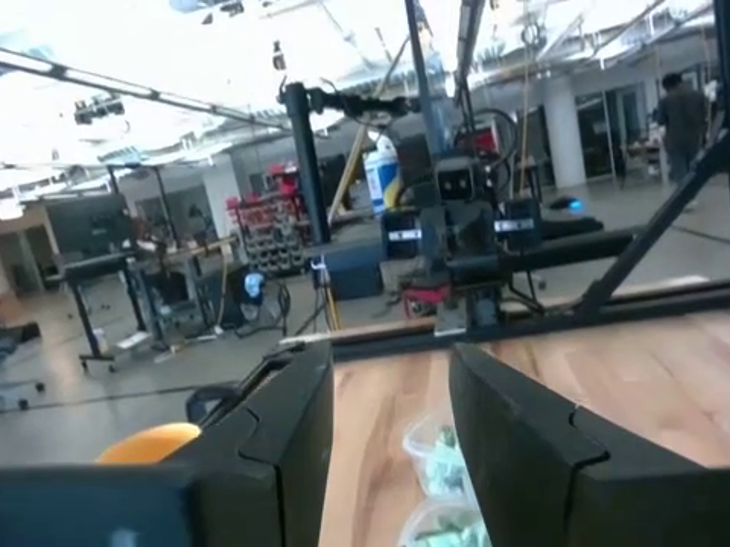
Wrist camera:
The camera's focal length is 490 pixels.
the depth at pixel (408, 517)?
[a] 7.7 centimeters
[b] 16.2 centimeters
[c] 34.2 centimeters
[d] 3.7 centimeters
[c]
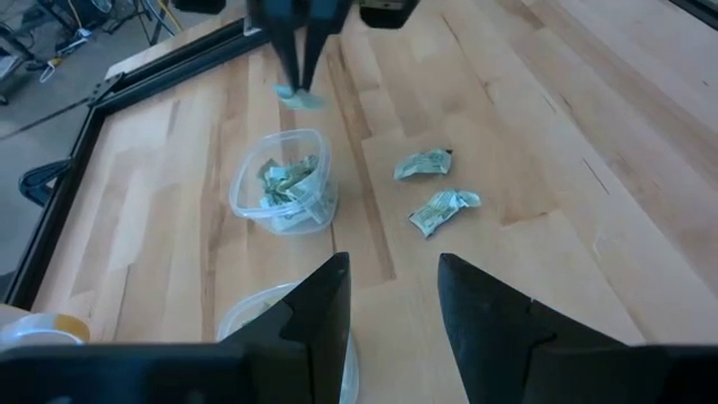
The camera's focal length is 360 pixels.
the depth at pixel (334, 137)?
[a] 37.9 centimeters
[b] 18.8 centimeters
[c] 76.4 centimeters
[a]
